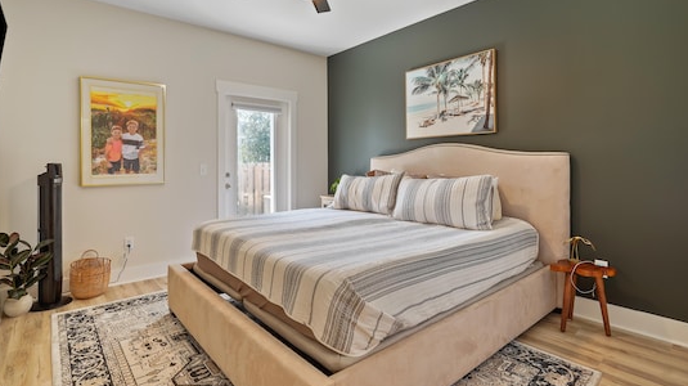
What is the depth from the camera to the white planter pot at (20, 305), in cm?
256.4
